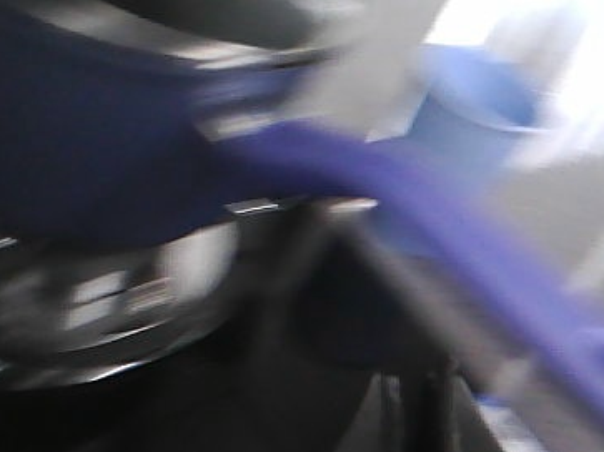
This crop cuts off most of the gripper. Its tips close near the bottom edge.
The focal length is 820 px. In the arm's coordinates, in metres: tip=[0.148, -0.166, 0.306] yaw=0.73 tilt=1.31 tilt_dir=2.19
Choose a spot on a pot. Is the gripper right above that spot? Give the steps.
Pot: at (37, 107)
Going straight down, the gripper lands: below the picture
Gap right in the picture ≈ -0.092 m
Gap up in the picture ≈ 0.146 m
Picture right, in the arm's axes = (cos(yaw), sin(yaw)) = (cos(0.73), sin(0.73)) = (0.745, 0.667)
Picture up, in the arm's axes = (-sin(yaw), cos(yaw)) = (-0.667, 0.745)
Move = gap right × picture right + gap up × picture up = -0.092 × (0.745, 0.667) + 0.146 × (-0.667, 0.745) = (-0.166, 0.047) m
Goal = tip + move = (0.148, -0.166) + (-0.166, 0.047) = (-0.018, -0.119) m
Length of the move = √((-0.166)² + 0.047²) = 0.173 m
Lined up (within 0.02 m)? 0.173 ≥ 0.02, so no
